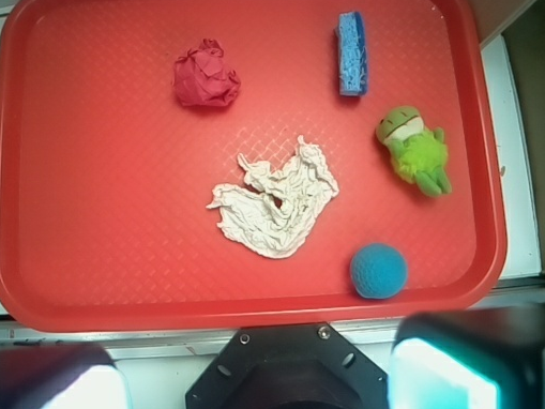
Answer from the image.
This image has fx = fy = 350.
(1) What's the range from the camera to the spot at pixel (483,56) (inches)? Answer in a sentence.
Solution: In this image, the depth of the spot at pixel (483,56) is roughly 12.8 inches.
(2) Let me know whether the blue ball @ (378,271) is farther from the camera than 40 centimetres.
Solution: no
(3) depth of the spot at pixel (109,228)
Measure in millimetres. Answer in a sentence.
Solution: The distance between the lens and the spot at pixel (109,228) is 281 millimetres.
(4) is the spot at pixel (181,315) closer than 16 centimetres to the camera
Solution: no
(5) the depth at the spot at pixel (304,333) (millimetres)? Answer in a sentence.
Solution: Looking through the camera, the spot at pixel (304,333) is about 259 millimetres away.
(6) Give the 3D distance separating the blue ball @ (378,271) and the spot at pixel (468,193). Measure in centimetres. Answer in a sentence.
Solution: Measured in 3D, the distance from the blue ball @ (378,271) to the spot at pixel (468,193) is 11.9 centimetres.
